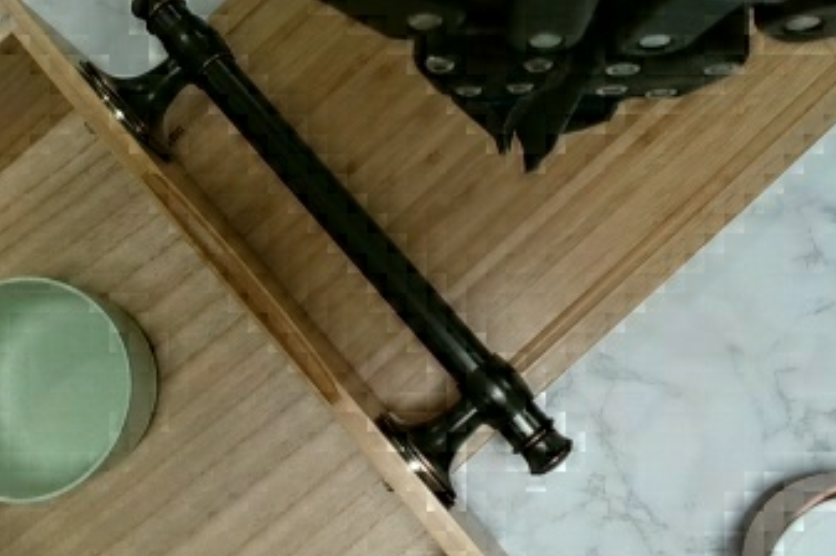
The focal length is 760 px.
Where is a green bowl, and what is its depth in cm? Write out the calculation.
Pixel: (23, 388)
Edge pixels: (38, 279), (38, 500)
Size in pixels = 500 - 279 = 221 px
True size ≈ 11.3 cm
Distance = focal length × true size / size in pixels = 760 × 11.3 / 221 = 38.9 cm
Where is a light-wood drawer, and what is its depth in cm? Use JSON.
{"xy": [241, 467], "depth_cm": 42.4}
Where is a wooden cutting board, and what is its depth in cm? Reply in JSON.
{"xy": [599, 229], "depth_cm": 43.7}
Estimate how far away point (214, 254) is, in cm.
36.0
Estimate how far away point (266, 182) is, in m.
0.448
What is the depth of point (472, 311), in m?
0.439
